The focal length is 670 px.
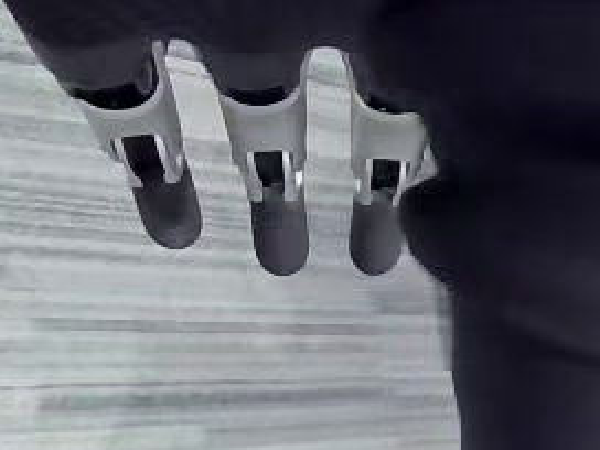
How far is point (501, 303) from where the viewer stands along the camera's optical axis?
0.203ft

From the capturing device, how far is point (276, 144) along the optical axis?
0.157 meters

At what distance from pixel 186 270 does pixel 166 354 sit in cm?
8.9

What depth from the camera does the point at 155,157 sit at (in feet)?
0.546

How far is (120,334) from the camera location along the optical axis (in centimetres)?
64.9

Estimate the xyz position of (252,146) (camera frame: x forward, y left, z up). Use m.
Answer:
(0.158, 0.010, 0.017)

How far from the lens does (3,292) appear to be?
630 mm

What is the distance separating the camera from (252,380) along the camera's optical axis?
67.6cm

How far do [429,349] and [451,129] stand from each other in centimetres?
73.7

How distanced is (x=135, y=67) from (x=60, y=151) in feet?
1.999

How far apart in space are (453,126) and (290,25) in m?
0.032

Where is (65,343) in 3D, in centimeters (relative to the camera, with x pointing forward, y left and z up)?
(63.0, 20.9, -10.9)

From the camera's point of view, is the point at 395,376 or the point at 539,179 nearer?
the point at 539,179

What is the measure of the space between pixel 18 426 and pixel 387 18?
1.997 feet

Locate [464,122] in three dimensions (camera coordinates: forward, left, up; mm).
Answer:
(64, -15, 10)

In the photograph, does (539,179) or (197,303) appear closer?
(539,179)

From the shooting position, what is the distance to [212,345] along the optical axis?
0.677 metres

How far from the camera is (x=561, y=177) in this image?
57mm

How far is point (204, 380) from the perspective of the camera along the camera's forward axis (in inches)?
25.93

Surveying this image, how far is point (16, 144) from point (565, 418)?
0.695 m

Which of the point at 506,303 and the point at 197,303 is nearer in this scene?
the point at 506,303
